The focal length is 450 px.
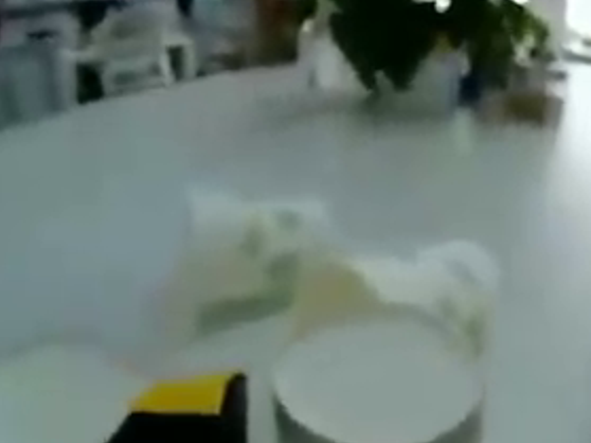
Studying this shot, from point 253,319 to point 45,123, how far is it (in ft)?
2.39

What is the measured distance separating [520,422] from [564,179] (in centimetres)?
33.7

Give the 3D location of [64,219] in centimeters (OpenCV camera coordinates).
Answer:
(-22.2, 0.2, 38.9)

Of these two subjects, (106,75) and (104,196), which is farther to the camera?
(106,75)

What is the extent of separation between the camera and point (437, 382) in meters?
0.10

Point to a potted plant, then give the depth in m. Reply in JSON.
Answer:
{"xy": [422, 13], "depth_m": 0.556}

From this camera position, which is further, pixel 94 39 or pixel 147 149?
pixel 94 39

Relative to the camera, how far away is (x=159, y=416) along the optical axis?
0.09 meters

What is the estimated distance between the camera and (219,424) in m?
0.09

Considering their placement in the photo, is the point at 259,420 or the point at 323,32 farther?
the point at 323,32

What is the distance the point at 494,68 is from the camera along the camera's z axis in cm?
63.5

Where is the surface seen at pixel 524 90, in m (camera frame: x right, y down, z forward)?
(0.350, -0.205, 0.616)

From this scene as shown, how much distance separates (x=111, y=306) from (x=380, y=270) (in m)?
0.19

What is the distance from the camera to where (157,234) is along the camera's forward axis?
35.6 centimetres

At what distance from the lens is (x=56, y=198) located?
1.428 ft

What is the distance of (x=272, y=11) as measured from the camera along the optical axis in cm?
140.1

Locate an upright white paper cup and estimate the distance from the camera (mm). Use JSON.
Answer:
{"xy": [375, 437], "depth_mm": 88}

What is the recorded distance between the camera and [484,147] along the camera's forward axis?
522mm

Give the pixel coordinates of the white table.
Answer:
(11, 236)

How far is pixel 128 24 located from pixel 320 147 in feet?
9.36
